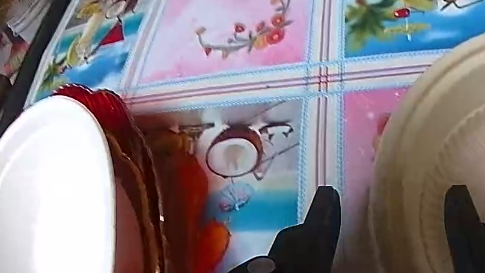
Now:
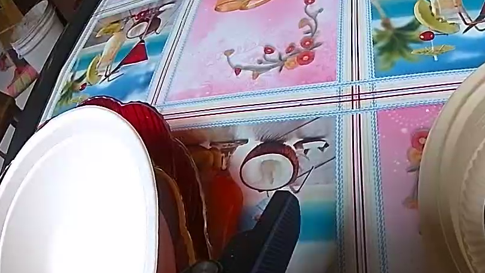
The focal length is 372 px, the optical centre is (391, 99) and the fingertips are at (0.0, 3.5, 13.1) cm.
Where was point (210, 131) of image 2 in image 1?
[179, 115]
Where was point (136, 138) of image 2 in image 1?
[97, 129]
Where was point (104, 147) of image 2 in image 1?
[70, 138]
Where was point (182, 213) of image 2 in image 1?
[145, 203]
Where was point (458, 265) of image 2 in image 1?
[413, 262]
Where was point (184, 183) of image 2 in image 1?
[147, 171]
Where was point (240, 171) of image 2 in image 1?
[206, 156]
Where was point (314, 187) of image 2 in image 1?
[277, 174]
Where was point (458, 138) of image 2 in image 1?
[422, 127]
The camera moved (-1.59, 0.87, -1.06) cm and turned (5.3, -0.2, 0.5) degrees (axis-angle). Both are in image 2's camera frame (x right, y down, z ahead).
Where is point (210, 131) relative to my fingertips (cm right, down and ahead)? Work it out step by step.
Match in image 1: (179, 115)
Lens distortion: too large to triangulate
Estimated depth ≈ 20.1 cm
Right of the camera ≈ -10.7 cm
Down from the camera ≈ 1.9 cm
From the fingertips = (right, down, depth) - fingertips = (-10.7, 1.9, 20.1) - (0.0, 3.5, 13.1) = (-10.7, -1.6, 7.0) cm
Is that point where the fingertips would close? no
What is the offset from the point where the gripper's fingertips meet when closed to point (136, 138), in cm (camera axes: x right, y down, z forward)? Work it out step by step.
Match in image 1: (97, 129)
Lens distortion: too large to triangulate
Estimated depth ≈ 13.0 cm
Right of the camera ≈ -10.8 cm
Down from the camera ≈ 1.6 cm
From the fingertips = (right, down, depth) - fingertips = (-10.8, 1.6, 13.0) - (0.0, 3.5, 13.1) = (-10.8, -1.9, -0.1) cm
Is that point where the fingertips would close? no
